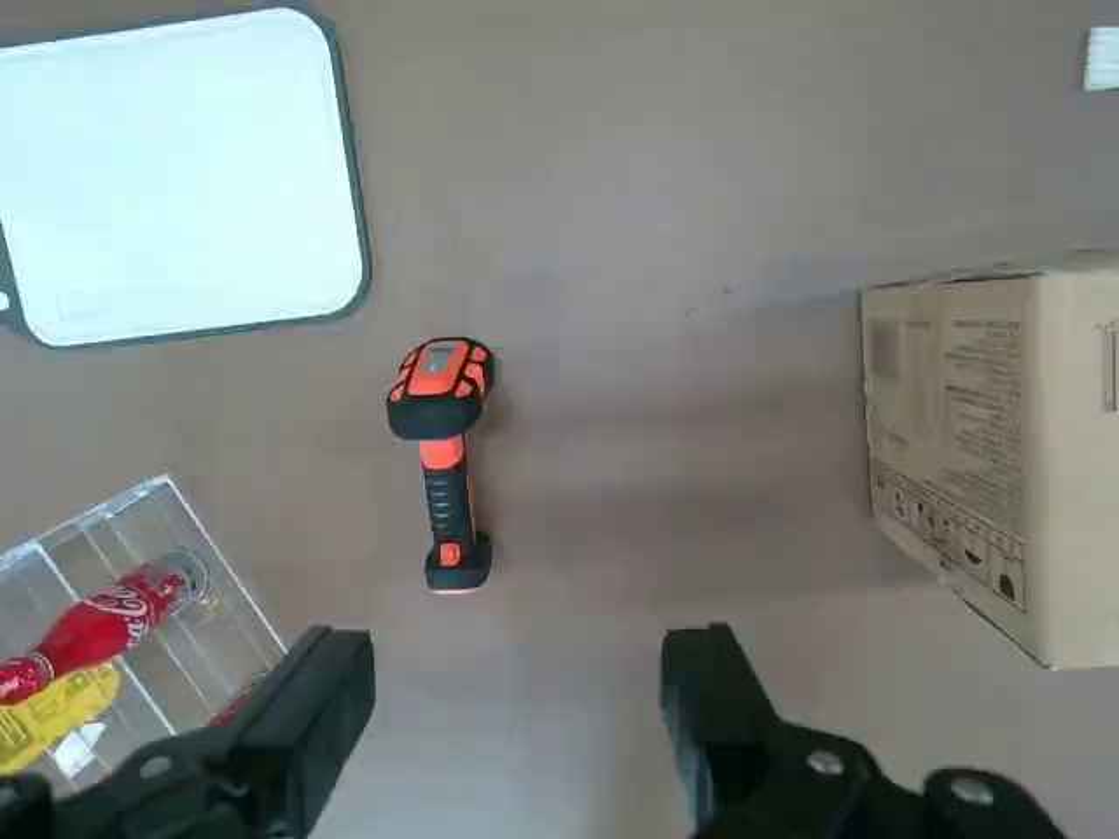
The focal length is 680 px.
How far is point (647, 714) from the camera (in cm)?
61.6
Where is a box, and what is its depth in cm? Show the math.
Pixel: (988, 366)
Edge pixels: (990, 271), (990, 621)
Size in the image = 621 - 271 = 350 px
True size ≈ 19.8 cm
Distance from the camera = focal length × true size / size in the image = 680 × 19.8 / 350 = 38.5 cm
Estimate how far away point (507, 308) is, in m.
0.559
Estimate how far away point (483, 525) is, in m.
0.593
